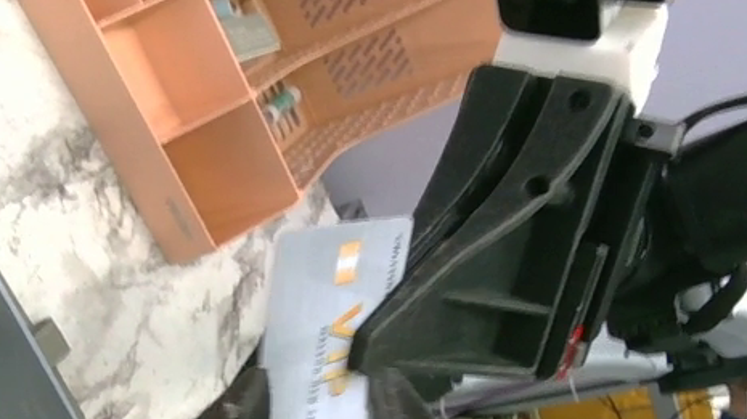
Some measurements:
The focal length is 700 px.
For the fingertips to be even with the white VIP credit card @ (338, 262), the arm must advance four centimetres.
